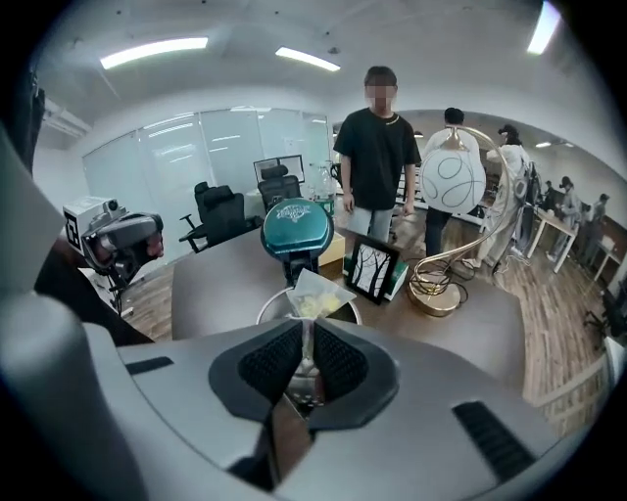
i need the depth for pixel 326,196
Around 23.9in.

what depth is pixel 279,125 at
Around 105.7in.

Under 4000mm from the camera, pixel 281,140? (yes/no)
Yes.

